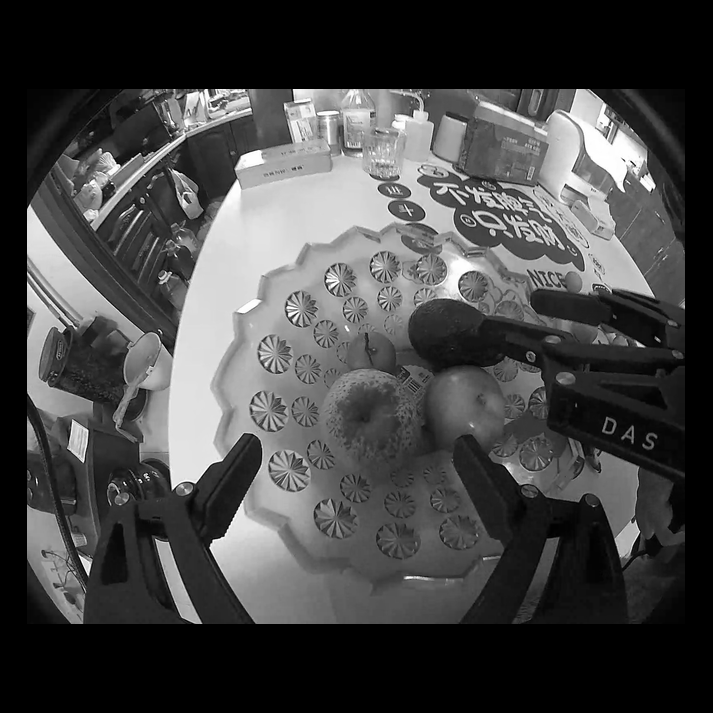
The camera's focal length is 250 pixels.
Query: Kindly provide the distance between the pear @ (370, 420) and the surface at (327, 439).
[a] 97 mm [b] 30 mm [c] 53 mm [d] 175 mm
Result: [b] 30 mm
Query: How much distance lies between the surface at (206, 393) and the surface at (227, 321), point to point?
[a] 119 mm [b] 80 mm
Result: [b] 80 mm
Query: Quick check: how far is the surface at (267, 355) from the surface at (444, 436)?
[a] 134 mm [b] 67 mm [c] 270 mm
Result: [a] 134 mm
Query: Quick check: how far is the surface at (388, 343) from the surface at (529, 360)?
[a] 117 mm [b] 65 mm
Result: [a] 117 mm
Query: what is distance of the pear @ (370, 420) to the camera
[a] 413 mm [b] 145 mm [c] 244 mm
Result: [b] 145 mm
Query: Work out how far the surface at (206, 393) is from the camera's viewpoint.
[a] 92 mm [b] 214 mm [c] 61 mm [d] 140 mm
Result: [b] 214 mm
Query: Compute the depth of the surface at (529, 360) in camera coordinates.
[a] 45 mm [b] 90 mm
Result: [b] 90 mm
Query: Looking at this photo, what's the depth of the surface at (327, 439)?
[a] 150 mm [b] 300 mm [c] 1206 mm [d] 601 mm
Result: [a] 150 mm
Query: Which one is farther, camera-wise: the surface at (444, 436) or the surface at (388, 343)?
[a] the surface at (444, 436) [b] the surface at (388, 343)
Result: [b] the surface at (388, 343)
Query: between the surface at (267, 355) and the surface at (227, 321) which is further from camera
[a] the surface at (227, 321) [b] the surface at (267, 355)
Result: [a] the surface at (227, 321)
